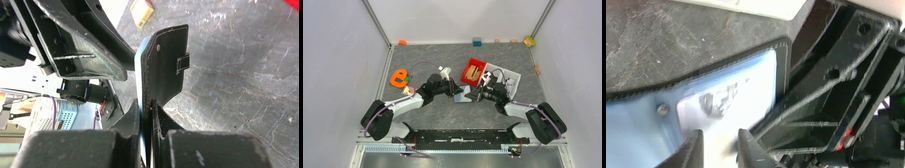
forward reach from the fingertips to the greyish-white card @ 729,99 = 1.6 centimeters.
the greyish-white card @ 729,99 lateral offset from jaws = Right by 0.5 centimeters.
